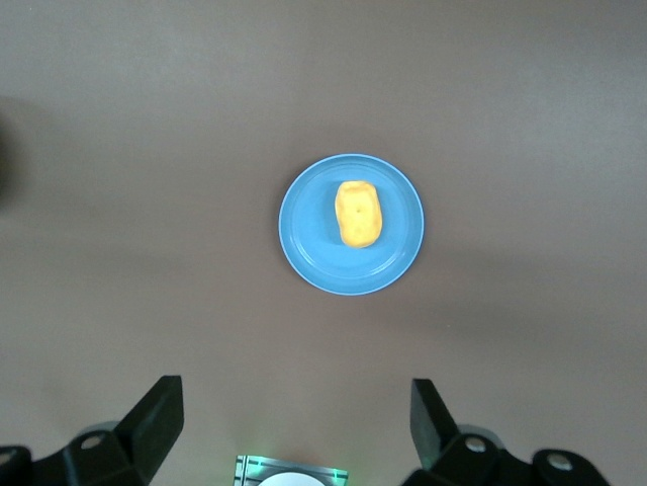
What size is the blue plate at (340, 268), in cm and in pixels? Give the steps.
Real size ≈ 19.7 cm
Endpoints: (279, 224), (423, 224)
Size in pixels = 423 − 279 = 144 px
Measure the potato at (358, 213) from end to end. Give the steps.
Real size ≈ 8.7 cm
Endpoints: (353, 180), (364, 246)
Size in pixels = √((364 − 353)² + (246 − 180)²) = 67 px
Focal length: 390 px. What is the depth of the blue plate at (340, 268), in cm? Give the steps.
Distance from the camera = focal length × real size ÷ size in pixels = 390 × 19.7 ÷ 144 = 53.4 cm
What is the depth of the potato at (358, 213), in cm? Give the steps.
Distance from the camera = focal length × real size ÷ size in pixels = 390 × 8.7 ÷ 67 = 50.6 cm
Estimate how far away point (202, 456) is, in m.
0.677
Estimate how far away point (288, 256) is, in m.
0.550
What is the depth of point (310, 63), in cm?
50.2
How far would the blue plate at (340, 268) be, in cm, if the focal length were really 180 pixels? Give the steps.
Distance from the camera = focal length × real size ÷ size in pixels = 180 × 19.7 ÷ 144 = 24.6 cm
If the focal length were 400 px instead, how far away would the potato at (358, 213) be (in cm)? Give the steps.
Distance from the camera = focal length × real size ÷ size in pixels = 400 × 8.7 ÷ 67 = 51.9 cm
